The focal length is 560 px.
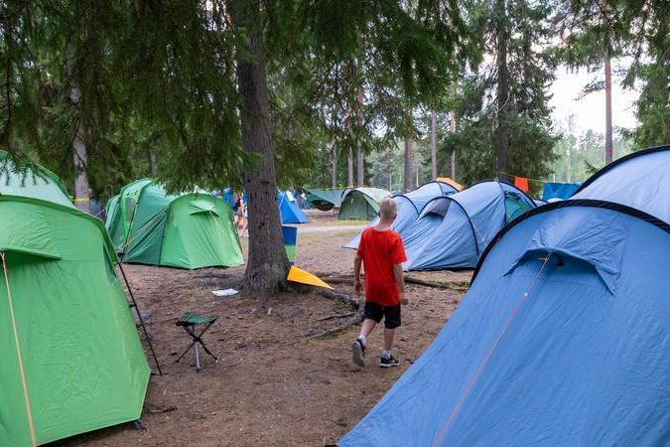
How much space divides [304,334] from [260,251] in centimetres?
178

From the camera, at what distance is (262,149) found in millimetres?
7359

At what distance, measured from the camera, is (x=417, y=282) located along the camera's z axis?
931cm

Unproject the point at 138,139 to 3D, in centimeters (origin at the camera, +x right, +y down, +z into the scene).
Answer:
(-159, -69, 473)

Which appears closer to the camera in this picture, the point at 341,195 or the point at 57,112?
the point at 57,112

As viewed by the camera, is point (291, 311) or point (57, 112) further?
point (291, 311)

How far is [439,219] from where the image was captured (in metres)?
11.1

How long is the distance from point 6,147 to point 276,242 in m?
5.44

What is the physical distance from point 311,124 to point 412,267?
11.7 feet

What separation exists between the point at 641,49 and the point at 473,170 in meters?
19.3

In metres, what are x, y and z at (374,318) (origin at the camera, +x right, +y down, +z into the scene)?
(0.39, 0.91, 5.40)

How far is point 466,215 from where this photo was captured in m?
10.7

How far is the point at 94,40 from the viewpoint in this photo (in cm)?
283

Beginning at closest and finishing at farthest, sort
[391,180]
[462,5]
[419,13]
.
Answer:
[419,13]
[462,5]
[391,180]

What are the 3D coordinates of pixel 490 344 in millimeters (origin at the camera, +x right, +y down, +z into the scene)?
(899, 691, 3184)

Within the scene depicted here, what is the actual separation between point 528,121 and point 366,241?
1753 centimetres

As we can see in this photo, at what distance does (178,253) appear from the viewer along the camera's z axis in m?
11.4

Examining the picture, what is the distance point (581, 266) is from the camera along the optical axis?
3091 millimetres

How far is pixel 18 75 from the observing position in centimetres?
269

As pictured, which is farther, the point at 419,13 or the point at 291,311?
the point at 291,311

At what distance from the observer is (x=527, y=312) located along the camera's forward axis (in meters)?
3.13

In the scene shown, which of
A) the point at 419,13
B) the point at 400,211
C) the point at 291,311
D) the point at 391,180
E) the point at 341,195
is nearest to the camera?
the point at 419,13

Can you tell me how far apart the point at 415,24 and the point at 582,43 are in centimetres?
136
